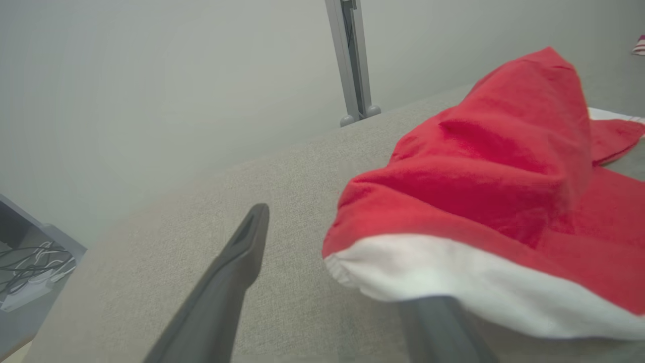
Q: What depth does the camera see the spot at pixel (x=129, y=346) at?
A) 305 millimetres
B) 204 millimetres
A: B
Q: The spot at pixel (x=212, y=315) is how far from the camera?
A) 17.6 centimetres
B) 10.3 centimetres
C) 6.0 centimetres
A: C
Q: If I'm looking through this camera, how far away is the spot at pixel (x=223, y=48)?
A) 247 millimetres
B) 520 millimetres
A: B
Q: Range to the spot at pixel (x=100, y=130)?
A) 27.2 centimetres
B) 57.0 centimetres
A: B
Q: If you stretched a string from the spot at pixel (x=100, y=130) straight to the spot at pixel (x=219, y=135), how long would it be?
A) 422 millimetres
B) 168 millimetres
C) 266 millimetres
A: C
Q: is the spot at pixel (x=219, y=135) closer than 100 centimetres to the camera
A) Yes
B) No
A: A
